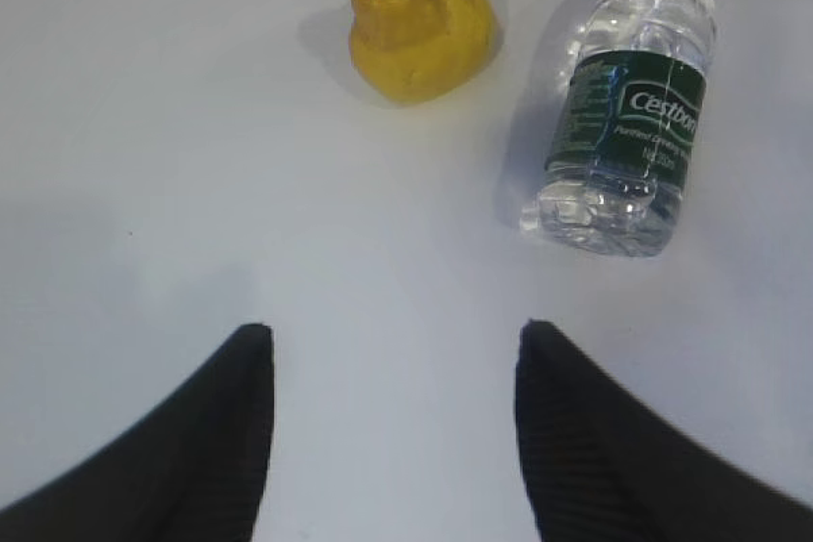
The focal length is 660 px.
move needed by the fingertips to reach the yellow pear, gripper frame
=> 1.7 centimeters right, then 3.3 centimeters up, then 21.8 centimeters forward
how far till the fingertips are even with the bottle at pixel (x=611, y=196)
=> 16.9 centimeters
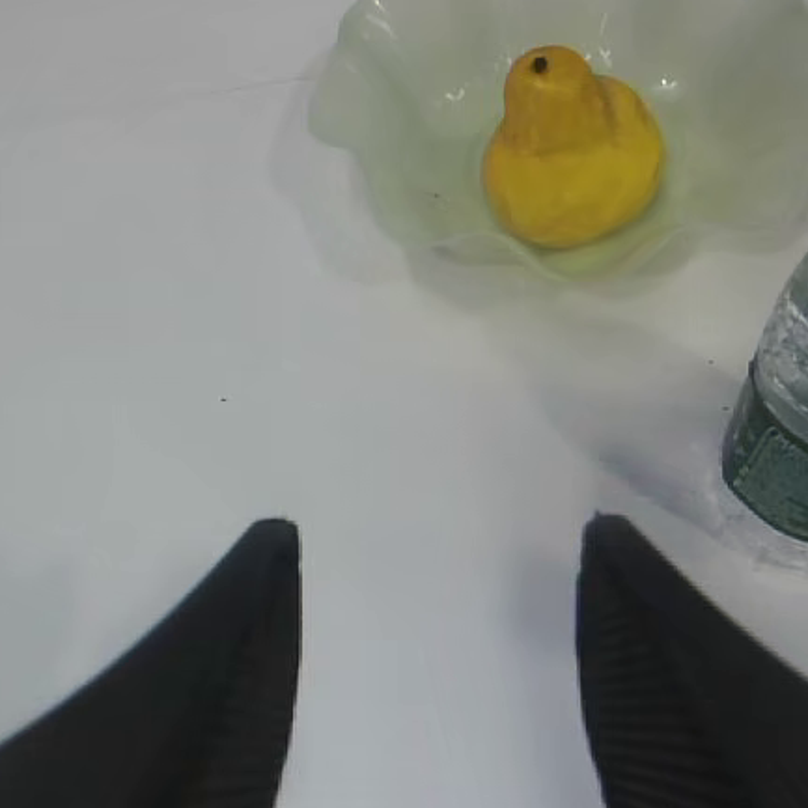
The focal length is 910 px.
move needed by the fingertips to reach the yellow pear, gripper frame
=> 5.6 centimeters right, then 1.4 centimeters up, then 25.5 centimeters forward
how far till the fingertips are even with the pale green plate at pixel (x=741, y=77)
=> 32.9 centimeters
